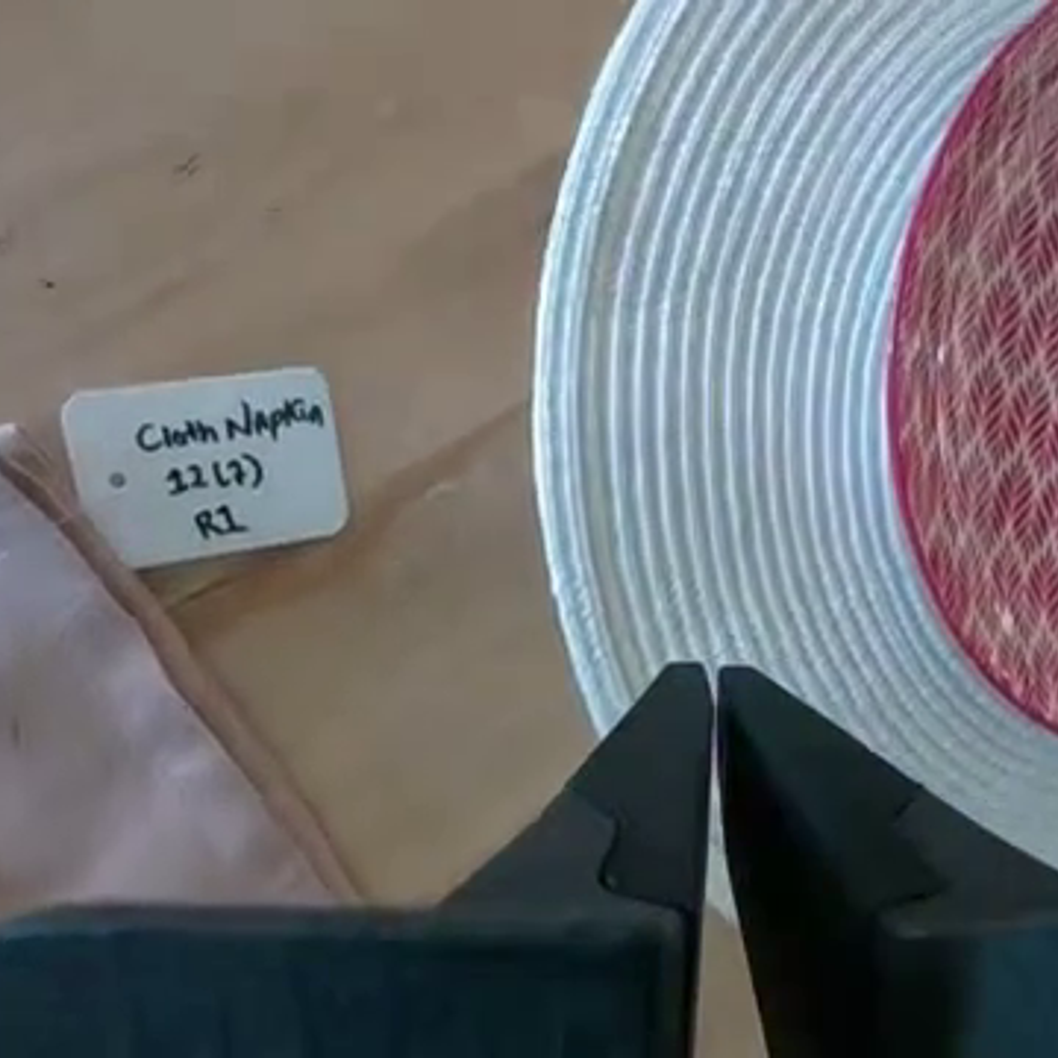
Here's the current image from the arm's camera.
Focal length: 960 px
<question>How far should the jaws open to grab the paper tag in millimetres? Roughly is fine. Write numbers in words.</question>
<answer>Thirty-six millimetres.</answer>
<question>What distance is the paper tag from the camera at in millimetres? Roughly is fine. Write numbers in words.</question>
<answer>One hundred ninety-five millimetres.</answer>
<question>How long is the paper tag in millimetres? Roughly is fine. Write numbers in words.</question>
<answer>Fifty-one millimetres.</answer>
